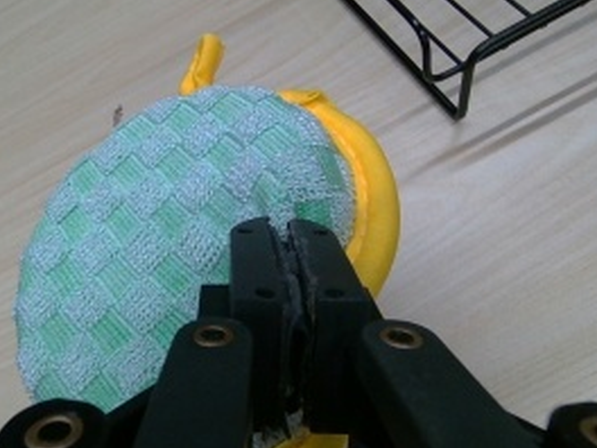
From the surface at 55,35, how far is the surface at 394,415? I need it in metres. Leave out the unit. 0.365
Is the surface at 288,209 nearer the camera than the surface at 55,35, or is it the reverse? surface at 288,209
In this picture, how far from the camera is the surface at 209,378? I need it in metres. Leave out the unit. 0.062
